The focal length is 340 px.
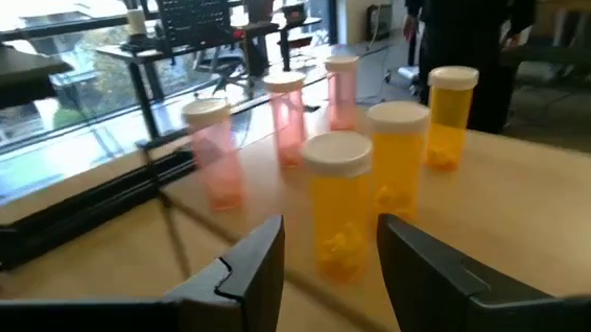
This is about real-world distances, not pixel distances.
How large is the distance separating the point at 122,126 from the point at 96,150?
46.7 cm

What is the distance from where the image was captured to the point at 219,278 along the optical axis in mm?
65

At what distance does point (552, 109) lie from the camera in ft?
8.441

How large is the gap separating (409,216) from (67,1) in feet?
12.026

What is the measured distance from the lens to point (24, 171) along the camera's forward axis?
2521mm

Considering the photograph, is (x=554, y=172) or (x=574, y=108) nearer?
(x=554, y=172)

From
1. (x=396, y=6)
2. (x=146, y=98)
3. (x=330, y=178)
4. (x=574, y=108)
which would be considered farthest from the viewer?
(x=396, y=6)

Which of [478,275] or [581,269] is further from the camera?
[581,269]

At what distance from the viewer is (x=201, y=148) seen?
19.0 cm

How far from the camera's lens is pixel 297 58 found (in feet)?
14.054

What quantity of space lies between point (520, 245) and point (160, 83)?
12.019 feet

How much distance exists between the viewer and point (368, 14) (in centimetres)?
498.5

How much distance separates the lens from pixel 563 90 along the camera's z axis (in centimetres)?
252.1

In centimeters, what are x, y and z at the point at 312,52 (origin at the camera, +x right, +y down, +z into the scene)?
(23.4, -150.9, 451.9)

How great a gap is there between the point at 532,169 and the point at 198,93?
365.0cm

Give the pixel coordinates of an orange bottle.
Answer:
(339, 205)

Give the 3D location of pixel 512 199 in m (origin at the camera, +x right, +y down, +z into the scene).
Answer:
(0.123, 0.019, 0.187)

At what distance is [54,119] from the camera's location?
3.094 metres
